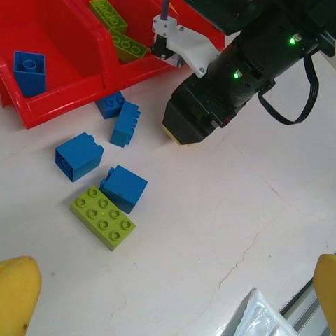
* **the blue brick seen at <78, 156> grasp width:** 4.9 cm
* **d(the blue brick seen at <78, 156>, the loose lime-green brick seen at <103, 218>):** 6.9 cm
